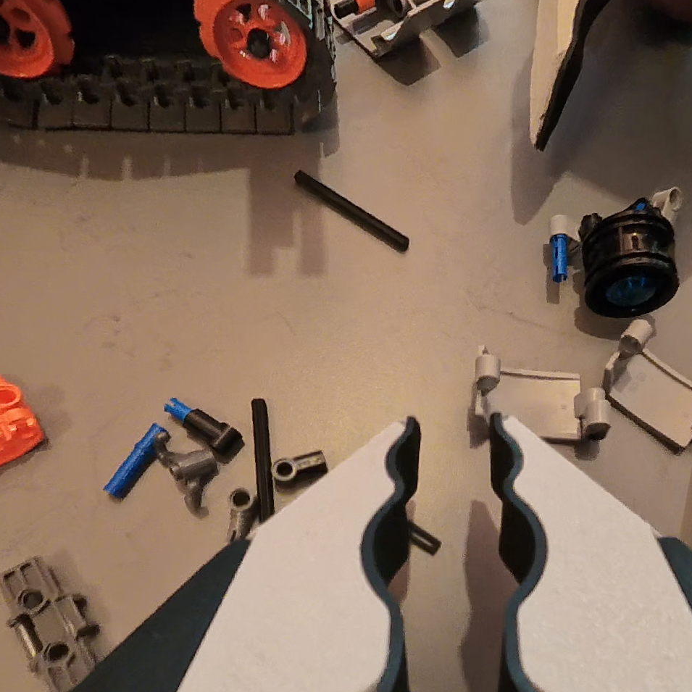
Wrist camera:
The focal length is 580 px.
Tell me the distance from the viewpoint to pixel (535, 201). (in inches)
9.1
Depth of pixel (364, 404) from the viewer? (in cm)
19.1
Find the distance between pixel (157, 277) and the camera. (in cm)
21.8
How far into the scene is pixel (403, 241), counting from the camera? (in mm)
217
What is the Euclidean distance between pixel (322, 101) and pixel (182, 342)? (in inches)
3.9
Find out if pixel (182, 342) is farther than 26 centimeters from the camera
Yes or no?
No
